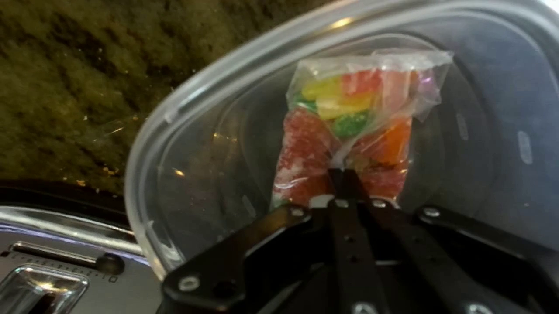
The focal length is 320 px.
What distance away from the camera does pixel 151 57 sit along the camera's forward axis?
17.3 centimetres

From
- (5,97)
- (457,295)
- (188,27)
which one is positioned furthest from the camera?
(5,97)

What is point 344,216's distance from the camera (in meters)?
0.116

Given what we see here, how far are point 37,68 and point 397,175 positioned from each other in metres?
0.203

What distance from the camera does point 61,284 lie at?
0.157 m

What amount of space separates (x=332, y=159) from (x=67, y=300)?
0.471 feet

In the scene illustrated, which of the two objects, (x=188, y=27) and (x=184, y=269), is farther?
(x=188, y=27)

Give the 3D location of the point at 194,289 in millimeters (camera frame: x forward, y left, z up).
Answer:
(83, 23, -34)

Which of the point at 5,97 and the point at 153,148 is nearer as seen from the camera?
the point at 153,148

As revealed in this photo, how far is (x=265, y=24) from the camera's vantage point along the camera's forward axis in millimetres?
164

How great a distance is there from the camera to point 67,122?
0.192m

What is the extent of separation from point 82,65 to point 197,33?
0.222 feet

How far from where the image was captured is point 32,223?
0.555 feet

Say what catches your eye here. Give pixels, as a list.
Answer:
- candy bag (350,97)

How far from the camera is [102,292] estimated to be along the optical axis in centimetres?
15.5

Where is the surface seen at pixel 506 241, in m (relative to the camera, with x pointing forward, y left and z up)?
(0.103, -0.072, -0.027)

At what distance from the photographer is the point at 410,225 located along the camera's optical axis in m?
0.106

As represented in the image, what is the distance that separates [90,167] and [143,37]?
0.093 metres
